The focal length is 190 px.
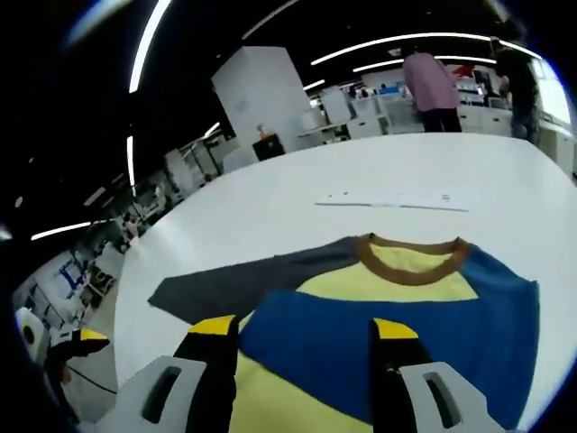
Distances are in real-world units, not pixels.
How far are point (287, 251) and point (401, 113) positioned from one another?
81.51 inches

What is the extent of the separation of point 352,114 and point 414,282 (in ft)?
7.715

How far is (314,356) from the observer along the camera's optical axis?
136mm

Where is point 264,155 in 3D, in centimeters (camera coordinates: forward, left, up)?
(253.2, 49.8, 109.6)

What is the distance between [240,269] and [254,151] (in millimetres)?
2662

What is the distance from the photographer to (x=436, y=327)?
0.373 ft

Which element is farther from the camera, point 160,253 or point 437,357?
point 160,253

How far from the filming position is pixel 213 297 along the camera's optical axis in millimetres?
261

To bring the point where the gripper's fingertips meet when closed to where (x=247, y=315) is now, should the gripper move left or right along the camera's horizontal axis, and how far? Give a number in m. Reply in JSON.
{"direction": "left", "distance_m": 0.074}

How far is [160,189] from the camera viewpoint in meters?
4.178

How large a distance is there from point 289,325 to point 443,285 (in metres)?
0.155

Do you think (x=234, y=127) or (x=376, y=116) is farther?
(x=234, y=127)

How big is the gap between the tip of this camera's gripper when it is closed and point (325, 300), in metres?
0.061

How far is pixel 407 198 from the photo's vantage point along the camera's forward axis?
0.282 m

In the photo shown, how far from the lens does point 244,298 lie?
0.778 feet

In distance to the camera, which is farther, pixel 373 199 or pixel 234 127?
pixel 234 127

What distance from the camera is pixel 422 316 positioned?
0.129 metres

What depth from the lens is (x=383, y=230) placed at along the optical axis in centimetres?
24.5

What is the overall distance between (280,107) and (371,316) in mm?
3021

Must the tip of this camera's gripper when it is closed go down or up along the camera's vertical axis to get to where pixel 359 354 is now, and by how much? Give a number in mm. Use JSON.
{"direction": "down", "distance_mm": 42}

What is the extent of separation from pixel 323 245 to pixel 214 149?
5764mm

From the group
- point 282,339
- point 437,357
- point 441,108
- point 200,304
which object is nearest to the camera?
point 437,357

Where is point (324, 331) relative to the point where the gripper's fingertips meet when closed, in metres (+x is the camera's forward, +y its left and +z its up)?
(0.027, -0.011, -0.033)

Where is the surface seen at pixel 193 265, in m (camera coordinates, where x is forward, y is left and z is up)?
(0.375, 0.237, -0.073)

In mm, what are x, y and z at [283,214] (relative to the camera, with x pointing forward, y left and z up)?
(405, 34, 39)

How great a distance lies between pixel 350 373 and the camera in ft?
0.375

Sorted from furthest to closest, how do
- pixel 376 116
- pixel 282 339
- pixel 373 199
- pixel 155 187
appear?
1. pixel 155 187
2. pixel 376 116
3. pixel 373 199
4. pixel 282 339
